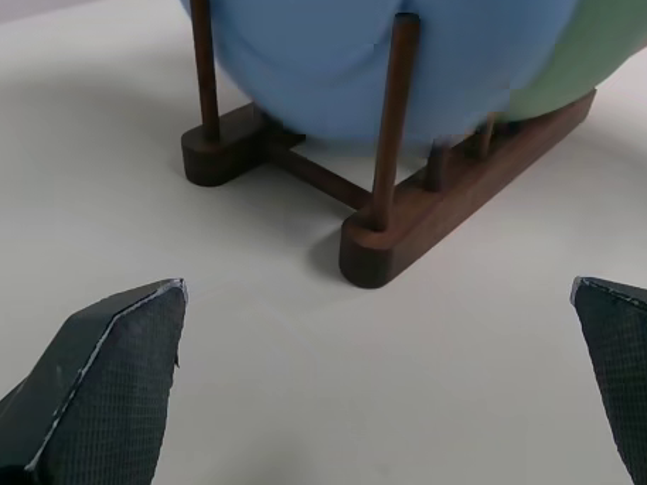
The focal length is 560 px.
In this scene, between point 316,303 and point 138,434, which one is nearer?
point 138,434

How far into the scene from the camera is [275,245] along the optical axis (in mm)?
230

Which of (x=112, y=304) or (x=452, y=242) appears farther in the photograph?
(x=452, y=242)

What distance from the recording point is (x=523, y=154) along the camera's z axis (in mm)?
277

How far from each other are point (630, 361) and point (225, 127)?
0.220 m

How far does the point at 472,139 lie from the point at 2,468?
0.768 feet

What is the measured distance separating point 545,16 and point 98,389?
0.150 metres

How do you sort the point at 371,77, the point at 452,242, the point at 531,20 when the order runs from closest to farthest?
the point at 531,20, the point at 371,77, the point at 452,242

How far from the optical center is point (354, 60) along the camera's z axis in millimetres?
192

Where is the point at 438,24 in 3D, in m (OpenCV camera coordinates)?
(0.034, -0.064, 0.164)

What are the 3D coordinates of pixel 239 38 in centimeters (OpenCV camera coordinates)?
(-3.3, -8.2, 22.5)

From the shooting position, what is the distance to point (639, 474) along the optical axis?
0.080 metres

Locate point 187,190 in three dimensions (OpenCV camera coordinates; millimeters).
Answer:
(-62, -24, 256)

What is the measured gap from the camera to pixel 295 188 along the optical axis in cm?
26.2

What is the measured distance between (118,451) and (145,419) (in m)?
0.010

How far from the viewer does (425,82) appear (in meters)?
0.180

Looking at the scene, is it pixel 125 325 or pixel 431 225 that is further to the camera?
pixel 431 225

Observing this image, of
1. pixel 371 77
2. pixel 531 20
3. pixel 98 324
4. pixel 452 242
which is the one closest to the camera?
pixel 98 324

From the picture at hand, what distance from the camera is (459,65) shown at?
0.171m

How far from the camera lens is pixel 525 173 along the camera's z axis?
0.284 m

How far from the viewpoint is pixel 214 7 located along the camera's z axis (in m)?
0.226
